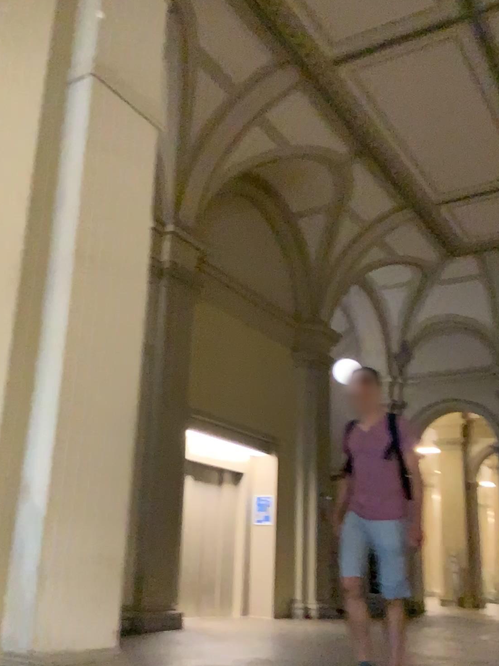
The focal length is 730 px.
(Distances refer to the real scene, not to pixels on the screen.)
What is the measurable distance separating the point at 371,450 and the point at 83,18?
2913 mm

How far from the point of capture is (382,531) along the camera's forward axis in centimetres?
410

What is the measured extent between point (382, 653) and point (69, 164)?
315 centimetres

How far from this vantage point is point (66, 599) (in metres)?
3.21

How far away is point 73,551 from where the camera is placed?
3.28 meters

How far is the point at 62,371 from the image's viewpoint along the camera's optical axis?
3.45 metres

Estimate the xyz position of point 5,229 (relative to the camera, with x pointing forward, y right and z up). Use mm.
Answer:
(3627, -1215, 516)

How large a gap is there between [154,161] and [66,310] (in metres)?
1.24

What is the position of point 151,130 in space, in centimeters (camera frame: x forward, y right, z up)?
(427, -57, 117)

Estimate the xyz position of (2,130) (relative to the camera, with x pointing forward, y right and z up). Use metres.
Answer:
(3.89, -1.31, 1.07)

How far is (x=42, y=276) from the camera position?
3562 mm

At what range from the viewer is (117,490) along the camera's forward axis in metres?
3.48

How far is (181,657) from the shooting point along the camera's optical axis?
190 inches

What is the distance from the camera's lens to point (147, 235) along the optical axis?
409 centimetres

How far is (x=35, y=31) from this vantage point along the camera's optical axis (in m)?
4.00
